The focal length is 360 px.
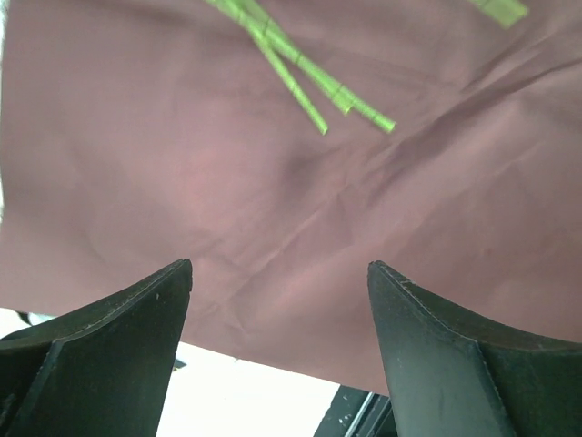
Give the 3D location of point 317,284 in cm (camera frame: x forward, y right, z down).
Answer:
(31.8, 2.2, 5.5)

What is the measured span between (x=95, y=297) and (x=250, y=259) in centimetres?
15.0

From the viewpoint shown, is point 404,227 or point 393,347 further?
point 404,227

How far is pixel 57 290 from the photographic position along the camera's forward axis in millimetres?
325

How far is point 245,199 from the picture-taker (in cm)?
30.3

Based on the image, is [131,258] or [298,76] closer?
[298,76]

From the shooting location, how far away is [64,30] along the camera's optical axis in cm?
27.5

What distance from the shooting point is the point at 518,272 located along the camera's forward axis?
1.008ft

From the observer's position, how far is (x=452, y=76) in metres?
0.277

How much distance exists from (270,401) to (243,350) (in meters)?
0.062

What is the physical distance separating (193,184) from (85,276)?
134 mm

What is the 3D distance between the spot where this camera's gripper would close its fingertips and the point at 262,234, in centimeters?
16.1

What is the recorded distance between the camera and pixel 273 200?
0.302 meters

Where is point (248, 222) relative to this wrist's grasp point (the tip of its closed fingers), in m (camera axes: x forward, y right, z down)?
(0.158, -0.032, -0.019)

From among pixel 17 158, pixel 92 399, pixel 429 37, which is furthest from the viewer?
pixel 17 158

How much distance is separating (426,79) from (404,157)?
0.205ft

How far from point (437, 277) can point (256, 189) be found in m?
0.174

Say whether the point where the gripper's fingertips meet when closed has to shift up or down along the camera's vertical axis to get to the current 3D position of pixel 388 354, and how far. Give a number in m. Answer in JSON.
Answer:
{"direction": "down", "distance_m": 0.026}

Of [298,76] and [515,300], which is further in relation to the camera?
[515,300]

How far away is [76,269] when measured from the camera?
320 millimetres

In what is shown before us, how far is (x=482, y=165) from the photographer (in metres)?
0.290

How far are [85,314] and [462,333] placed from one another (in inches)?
3.48

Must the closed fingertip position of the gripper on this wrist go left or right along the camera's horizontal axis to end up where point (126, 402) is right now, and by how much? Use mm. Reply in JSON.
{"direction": "left", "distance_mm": 37}

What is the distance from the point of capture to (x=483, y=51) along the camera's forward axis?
272mm

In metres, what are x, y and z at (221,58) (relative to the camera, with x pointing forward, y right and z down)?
(0.278, -0.057, -0.129)

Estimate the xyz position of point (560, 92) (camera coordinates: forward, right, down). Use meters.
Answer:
(0.275, 0.209, -0.102)

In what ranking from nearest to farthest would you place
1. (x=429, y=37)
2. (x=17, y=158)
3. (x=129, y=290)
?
(x=129, y=290), (x=429, y=37), (x=17, y=158)
